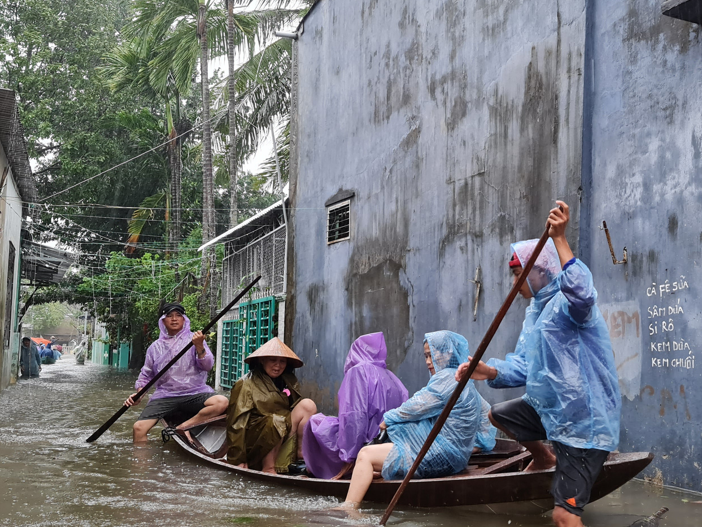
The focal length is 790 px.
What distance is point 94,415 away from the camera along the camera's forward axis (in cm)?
1273

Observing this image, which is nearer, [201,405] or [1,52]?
[201,405]

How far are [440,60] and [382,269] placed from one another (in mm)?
2843

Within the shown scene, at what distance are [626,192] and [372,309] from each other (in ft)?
16.4

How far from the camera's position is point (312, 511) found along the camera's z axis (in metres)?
5.32

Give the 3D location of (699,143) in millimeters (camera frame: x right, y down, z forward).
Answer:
(2628, -906, 5800)

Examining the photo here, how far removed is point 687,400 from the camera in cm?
572

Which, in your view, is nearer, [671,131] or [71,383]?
[671,131]

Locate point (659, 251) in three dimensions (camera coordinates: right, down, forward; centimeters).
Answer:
(243, -9, 607)

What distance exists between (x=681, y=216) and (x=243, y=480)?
4079 millimetres

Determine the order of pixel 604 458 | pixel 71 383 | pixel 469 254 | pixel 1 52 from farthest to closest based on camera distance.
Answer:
pixel 1 52, pixel 71 383, pixel 469 254, pixel 604 458

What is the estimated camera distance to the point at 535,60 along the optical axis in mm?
7716

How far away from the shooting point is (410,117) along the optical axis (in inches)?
400

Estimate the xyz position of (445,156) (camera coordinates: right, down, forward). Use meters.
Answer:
(1.12, -1.25, 9.24)

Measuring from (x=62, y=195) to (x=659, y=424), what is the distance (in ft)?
87.8

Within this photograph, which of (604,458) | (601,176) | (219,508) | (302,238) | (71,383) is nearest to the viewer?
(604,458)

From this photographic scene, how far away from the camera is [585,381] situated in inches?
169

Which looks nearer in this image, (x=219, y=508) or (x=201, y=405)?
(x=219, y=508)

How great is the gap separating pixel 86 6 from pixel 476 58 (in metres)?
25.2

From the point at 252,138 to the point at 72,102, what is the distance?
8862 millimetres

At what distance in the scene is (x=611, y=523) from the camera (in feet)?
15.9

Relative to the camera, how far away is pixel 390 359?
10.2 m

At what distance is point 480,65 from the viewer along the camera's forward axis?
28.5 ft
